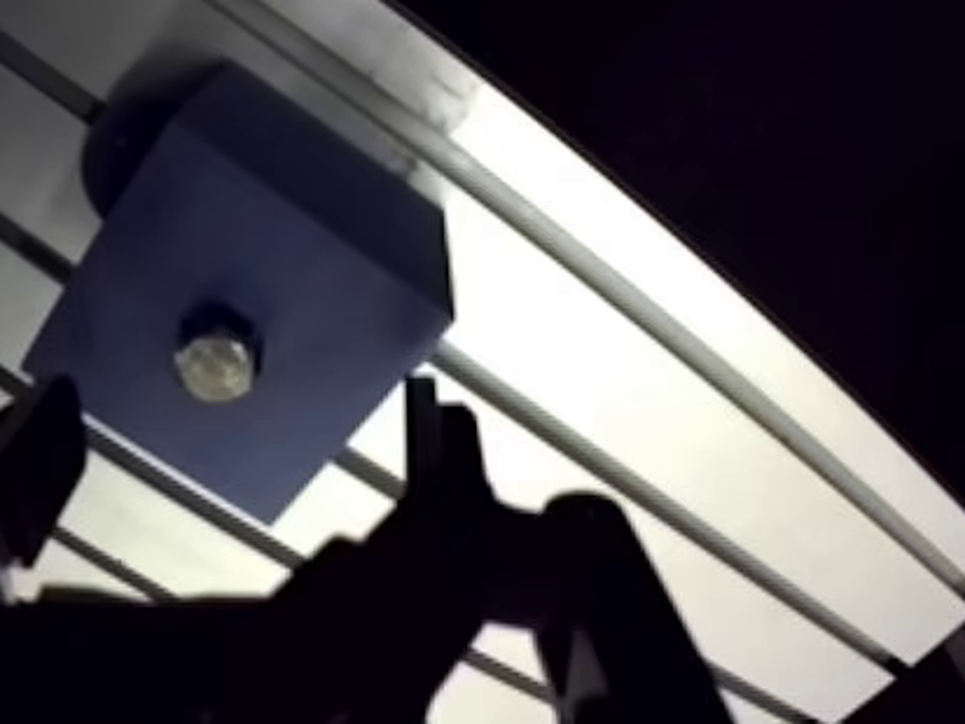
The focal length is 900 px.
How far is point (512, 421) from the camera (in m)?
0.29
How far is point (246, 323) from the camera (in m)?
0.19
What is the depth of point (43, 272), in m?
0.27
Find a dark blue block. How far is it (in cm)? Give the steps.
Position in the image: (262, 225)
Endpoints: (116, 206), (385, 391)
Apparent size = √((385 - 116)² + (391 - 206)²) = 326 px
Physical size ≈ 7.2 cm
Depth = focal length · physical size / apparent size = 900 · 7.2 / 326 = 19.9 cm
